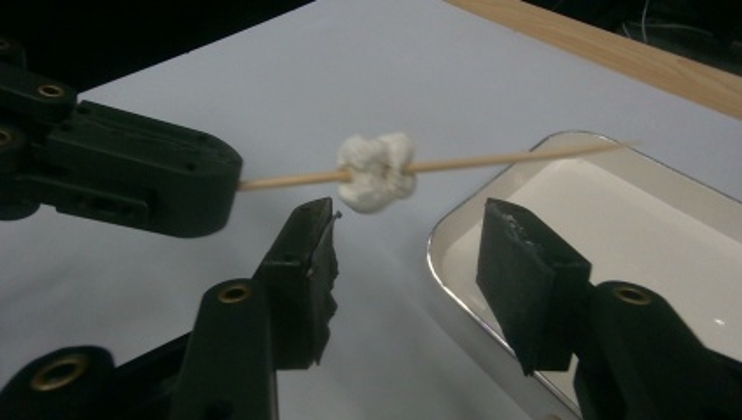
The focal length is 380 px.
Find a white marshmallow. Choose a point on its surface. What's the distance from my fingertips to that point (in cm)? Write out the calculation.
Where the fingertips would meet: pixel (400, 232), depth ≈ 11.2 cm
White marshmallow: pixel (375, 158), depth ≈ 10.1 cm
Forward = object depth - fingertip depth = 10.1 - 11.2 = -1.1 cm
Right of the fingertips ≈ -0.8 cm
Down from the fingertips ≈ -2.0 cm
Straight-line distance = sqrt(forward^2 + right^2 + down^2) = sqrt((-1.1)^2 + (-0.8)^2 + (-2.0)^2) = 2.4 cm
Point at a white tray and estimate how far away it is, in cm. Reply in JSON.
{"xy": [653, 226], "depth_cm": 21.3}
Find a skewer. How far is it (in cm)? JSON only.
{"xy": [342, 175], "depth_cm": 10.3}
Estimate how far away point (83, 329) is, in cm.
19.7
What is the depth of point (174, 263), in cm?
22.0
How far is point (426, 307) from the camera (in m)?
0.193
